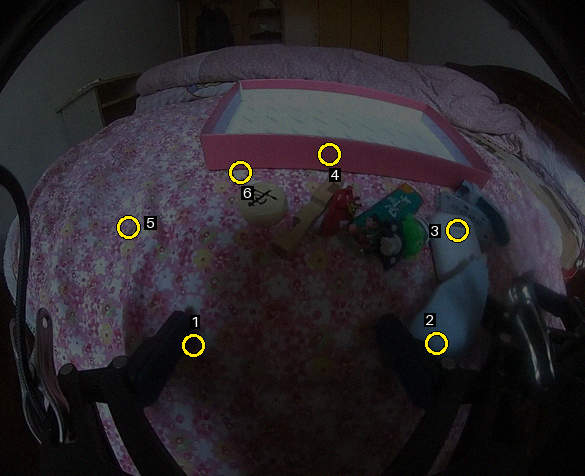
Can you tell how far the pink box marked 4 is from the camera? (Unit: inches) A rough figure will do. 6
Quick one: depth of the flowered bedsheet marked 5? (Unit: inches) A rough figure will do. 5
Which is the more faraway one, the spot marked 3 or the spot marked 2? spot marked 3
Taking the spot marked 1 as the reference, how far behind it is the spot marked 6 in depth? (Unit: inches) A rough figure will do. 3
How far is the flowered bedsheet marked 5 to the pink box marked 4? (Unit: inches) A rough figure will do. 6
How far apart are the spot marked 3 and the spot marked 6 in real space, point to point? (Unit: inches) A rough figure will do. 7
